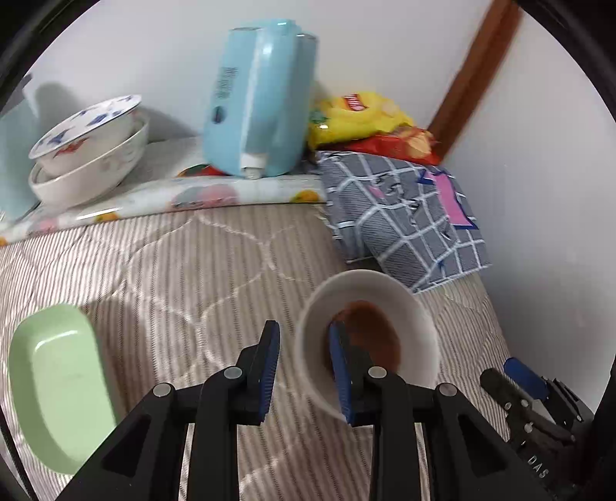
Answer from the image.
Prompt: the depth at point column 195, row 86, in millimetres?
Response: ~262 mm

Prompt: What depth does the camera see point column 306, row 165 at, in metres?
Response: ~0.327 m

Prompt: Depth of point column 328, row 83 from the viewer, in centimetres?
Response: ~32.5 cm

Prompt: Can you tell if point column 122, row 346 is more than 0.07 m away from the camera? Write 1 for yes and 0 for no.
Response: 1

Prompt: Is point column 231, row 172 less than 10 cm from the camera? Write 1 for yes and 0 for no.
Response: 0

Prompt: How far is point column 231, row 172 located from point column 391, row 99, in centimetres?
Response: ~36.8 cm

